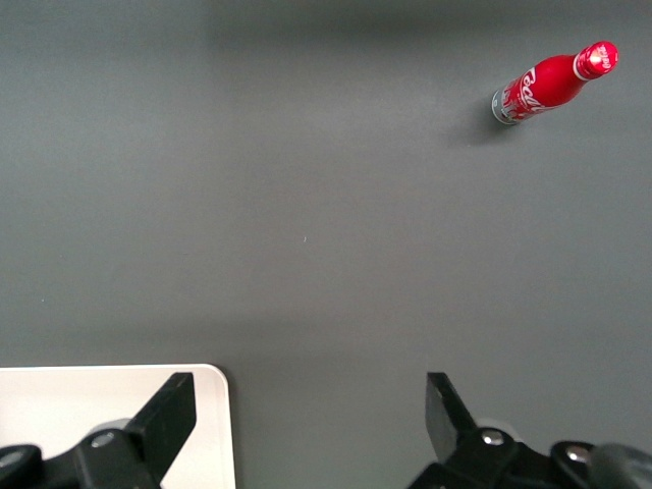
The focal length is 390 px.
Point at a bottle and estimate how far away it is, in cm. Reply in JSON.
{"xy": [557, 78], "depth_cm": 38.0}
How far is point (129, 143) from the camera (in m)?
0.523
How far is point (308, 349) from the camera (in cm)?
55.9
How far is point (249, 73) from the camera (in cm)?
51.3
